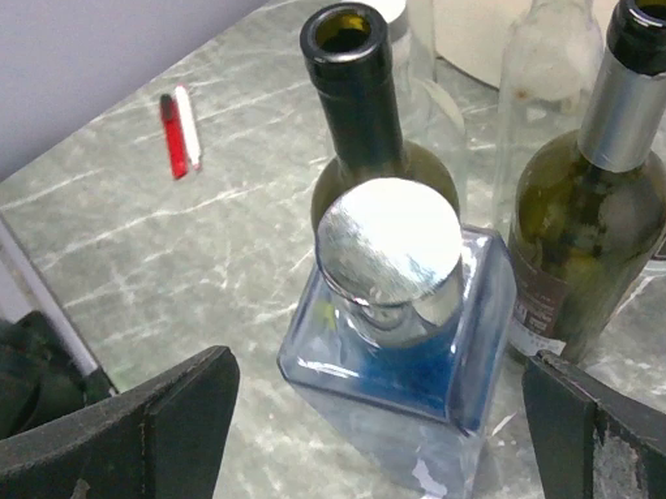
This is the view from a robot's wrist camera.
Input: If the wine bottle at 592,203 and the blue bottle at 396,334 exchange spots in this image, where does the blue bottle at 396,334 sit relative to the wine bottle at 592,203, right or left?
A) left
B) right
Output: B) right
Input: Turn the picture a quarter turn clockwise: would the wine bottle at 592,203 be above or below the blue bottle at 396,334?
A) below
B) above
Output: A) below
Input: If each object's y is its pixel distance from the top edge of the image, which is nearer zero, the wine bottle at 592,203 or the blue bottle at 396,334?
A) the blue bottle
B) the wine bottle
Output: B) the wine bottle
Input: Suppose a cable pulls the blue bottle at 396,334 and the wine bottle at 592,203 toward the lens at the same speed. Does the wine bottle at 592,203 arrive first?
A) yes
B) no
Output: B) no
